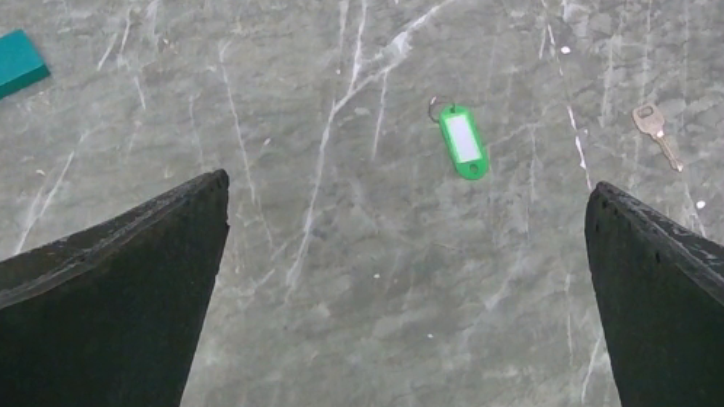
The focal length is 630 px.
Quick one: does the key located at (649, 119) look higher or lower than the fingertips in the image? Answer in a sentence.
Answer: The key located at (649, 119) is higher in the image.
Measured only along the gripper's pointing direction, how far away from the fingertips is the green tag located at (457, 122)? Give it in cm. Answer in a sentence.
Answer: In the gripper's forward direction, the gap from the tips to the green tag located at (457, 122) measures 16.8 centimetres.
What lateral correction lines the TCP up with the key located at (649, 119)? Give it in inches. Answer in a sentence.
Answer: The sideways correction needed to align the end effector with the key located at (649, 119) is 6.3 inches to the right.
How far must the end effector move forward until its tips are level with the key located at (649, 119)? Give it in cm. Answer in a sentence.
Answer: Projected onto the approach axis, the distance from the fingertips to the key located at (649, 119) comes to 20.2 centimetres.
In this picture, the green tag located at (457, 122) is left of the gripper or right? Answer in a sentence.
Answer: To bring the tool in line with the green tag located at (457, 122), nudge it right.
